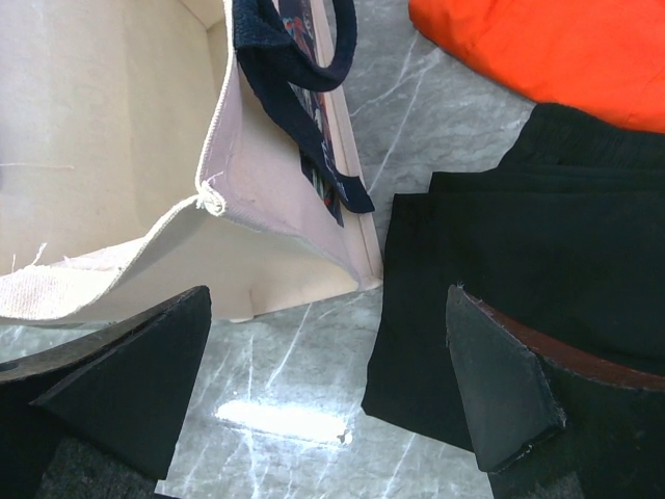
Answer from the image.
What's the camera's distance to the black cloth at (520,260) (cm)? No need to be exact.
about 31cm
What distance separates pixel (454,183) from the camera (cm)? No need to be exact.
about 34cm
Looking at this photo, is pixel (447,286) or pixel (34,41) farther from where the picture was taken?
pixel (447,286)
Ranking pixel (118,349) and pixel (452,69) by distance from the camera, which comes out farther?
pixel (452,69)
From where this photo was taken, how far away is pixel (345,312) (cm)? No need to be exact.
about 36cm
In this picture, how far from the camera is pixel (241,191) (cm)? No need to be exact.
about 15cm
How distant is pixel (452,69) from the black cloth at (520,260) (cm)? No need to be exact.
about 20cm
